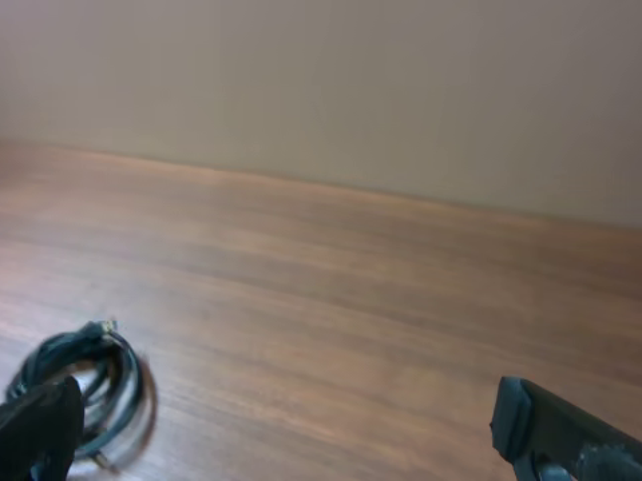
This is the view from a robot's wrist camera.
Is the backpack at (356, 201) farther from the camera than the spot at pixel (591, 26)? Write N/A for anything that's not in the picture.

N/A

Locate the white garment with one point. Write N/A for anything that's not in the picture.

N/A

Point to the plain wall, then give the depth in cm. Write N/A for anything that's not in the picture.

(340, 80), 57.2 centimetres

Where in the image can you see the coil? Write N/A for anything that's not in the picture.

(92, 381)

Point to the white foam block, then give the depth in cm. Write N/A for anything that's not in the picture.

N/A

